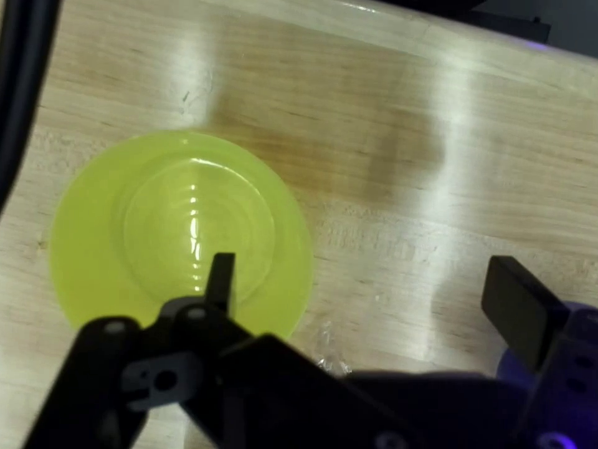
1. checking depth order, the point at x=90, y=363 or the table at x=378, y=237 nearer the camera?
the point at x=90, y=363
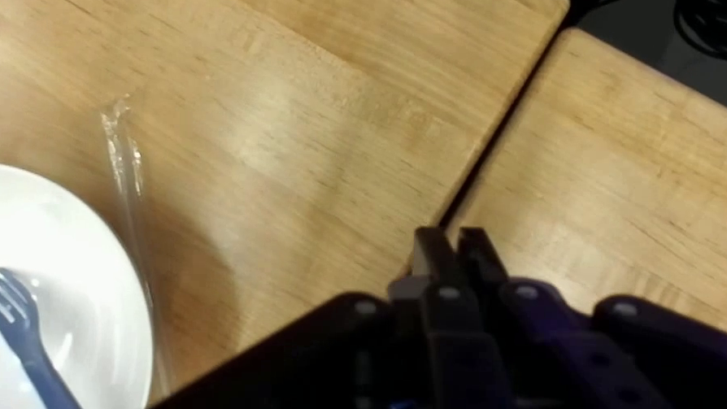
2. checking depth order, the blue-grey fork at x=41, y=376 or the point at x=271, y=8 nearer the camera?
the blue-grey fork at x=41, y=376
